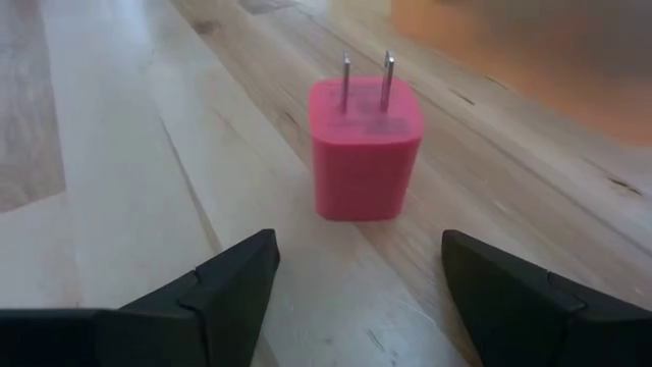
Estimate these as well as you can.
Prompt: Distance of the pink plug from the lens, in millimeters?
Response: 90 mm

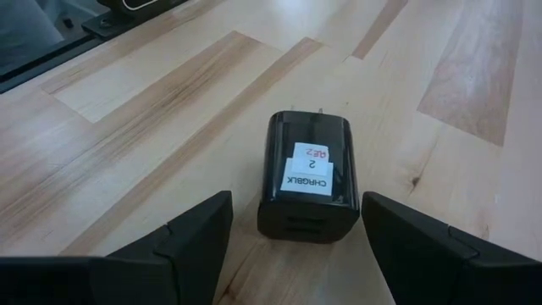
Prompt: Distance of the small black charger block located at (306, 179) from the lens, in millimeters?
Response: 87 mm

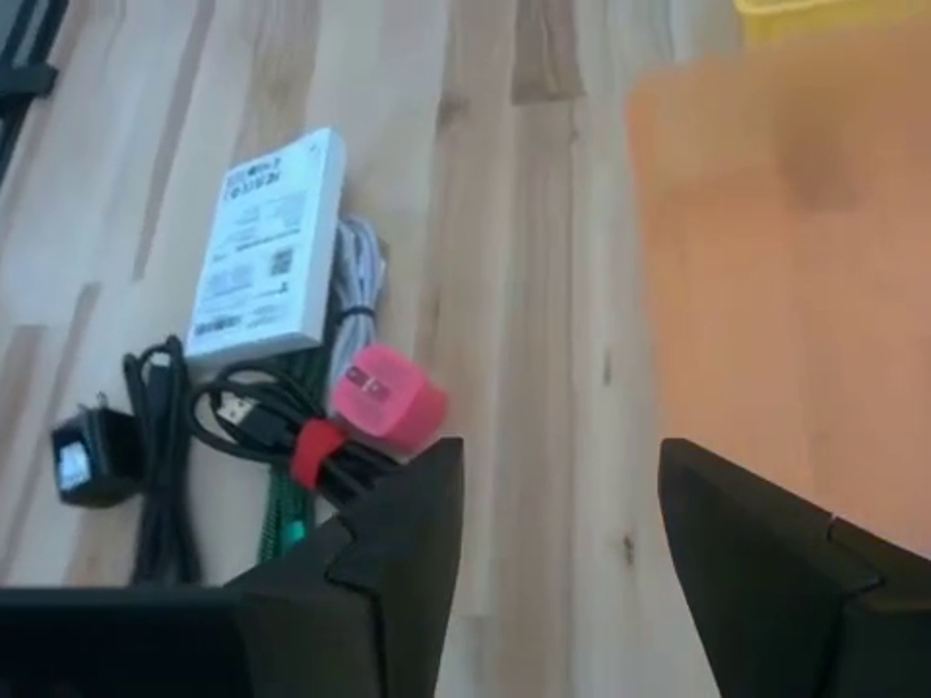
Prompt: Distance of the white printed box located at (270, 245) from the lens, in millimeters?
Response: 316 mm

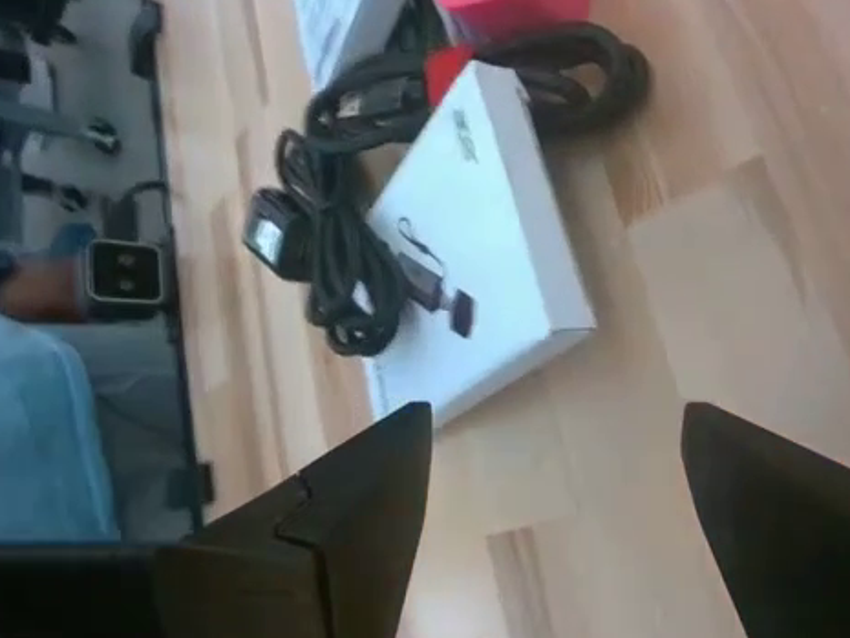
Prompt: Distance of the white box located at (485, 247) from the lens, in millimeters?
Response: 163 mm

